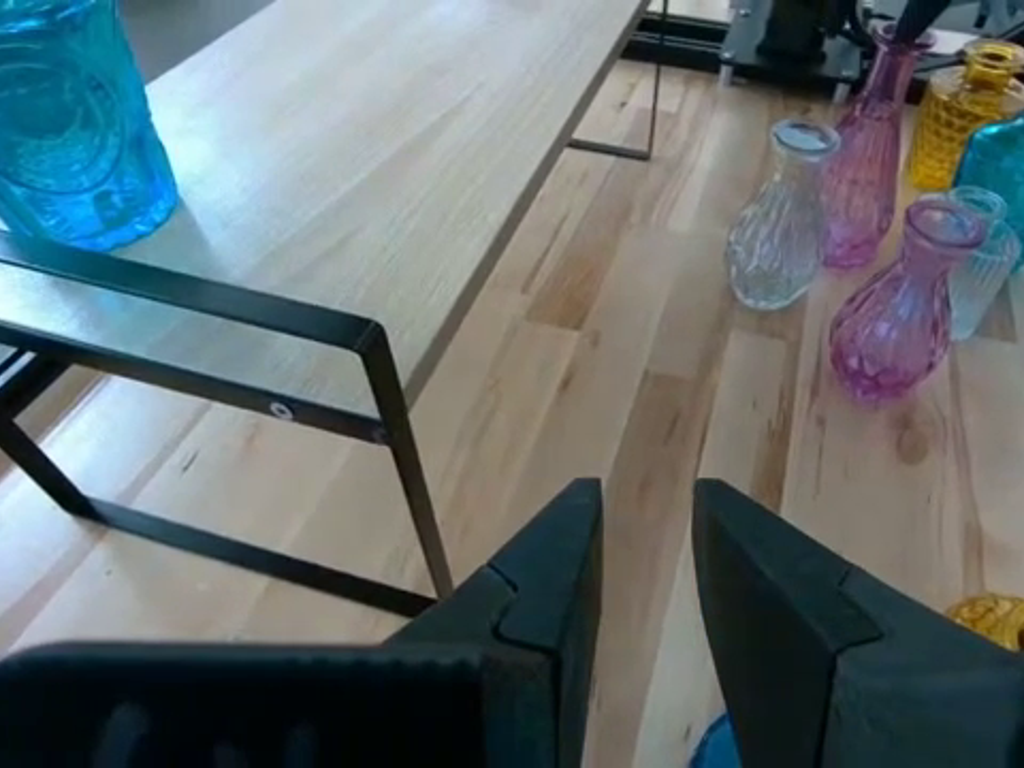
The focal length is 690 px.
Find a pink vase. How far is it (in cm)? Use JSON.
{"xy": [890, 327], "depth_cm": 36.2}
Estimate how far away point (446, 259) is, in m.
0.243
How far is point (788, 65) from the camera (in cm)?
63.5
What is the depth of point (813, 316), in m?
0.444
